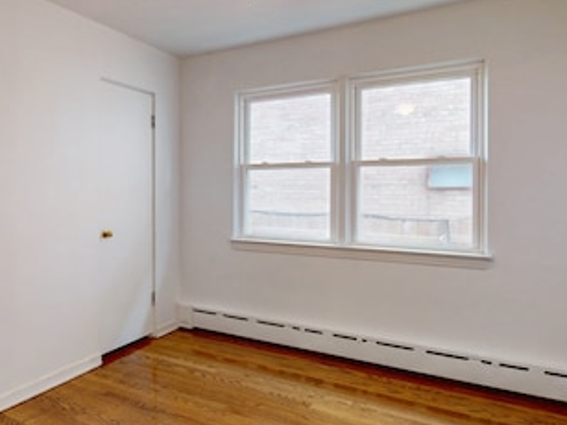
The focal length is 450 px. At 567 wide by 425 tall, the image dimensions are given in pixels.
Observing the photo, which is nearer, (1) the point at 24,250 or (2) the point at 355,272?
(1) the point at 24,250

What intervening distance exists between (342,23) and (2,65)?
7.77 ft

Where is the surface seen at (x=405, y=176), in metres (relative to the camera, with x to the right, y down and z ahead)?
(0.83, -0.27, 3.44)

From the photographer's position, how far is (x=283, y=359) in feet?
11.6

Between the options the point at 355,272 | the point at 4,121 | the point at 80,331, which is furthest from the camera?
the point at 355,272

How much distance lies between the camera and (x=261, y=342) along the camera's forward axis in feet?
12.6

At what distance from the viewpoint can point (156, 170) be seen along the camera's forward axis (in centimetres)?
378

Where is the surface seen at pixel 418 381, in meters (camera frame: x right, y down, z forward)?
(0.85, 1.12, 3.29)

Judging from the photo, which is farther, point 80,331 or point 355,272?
point 355,272

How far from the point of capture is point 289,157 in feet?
12.5

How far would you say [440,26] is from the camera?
3.20 meters

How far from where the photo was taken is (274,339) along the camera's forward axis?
149 inches

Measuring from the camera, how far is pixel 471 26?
314 centimetres

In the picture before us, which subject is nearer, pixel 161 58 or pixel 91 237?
pixel 91 237

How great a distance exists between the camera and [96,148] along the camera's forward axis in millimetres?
3114

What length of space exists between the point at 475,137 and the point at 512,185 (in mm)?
386

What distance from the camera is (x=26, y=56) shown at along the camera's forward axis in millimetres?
2504

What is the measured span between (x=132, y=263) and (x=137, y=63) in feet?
5.40

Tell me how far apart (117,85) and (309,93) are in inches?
61.0

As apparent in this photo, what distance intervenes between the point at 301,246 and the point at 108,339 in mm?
1679

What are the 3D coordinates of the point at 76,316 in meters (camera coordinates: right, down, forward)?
(-1.47, 0.74, 2.98)

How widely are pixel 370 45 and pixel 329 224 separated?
1.38 meters

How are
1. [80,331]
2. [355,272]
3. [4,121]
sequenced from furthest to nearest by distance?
[355,272] > [80,331] > [4,121]
